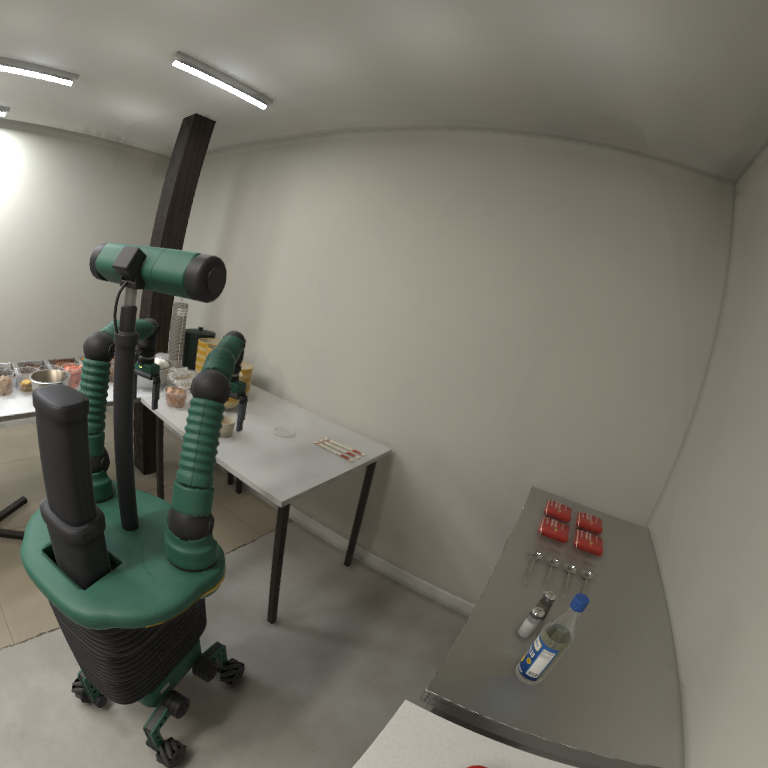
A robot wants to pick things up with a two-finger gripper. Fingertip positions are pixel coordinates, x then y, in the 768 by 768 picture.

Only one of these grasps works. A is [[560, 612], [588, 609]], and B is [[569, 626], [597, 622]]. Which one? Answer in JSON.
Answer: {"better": "A", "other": "misses"}

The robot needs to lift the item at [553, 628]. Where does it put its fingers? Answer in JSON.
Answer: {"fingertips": [[562, 598], [582, 624]]}

